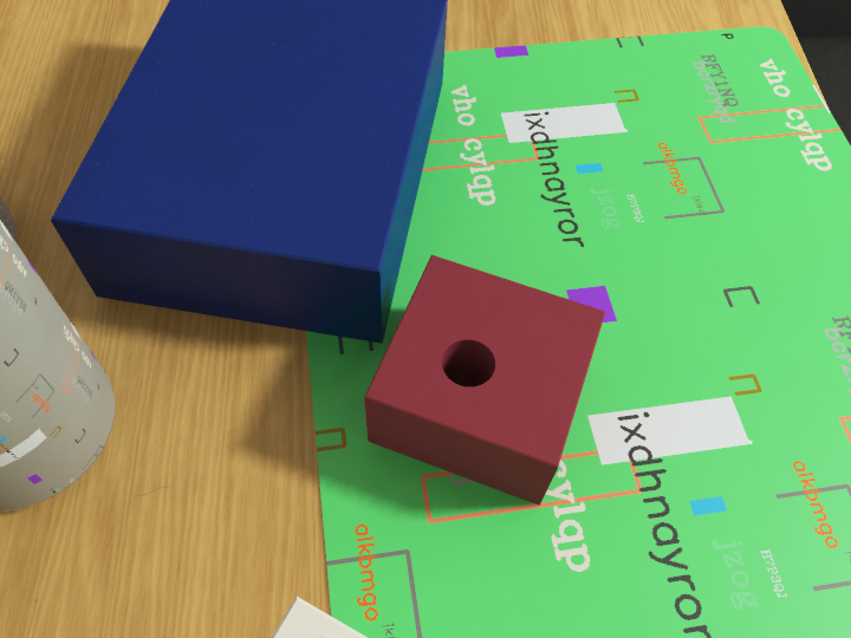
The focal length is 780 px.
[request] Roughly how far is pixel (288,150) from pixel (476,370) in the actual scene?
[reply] 10.7 centimeters
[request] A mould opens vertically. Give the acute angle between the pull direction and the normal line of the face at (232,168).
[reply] 0 degrees
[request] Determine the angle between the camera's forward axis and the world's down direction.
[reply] 32 degrees
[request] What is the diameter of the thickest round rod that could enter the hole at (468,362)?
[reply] 1.8 centimeters
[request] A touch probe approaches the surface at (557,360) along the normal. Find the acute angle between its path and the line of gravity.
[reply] 0 degrees
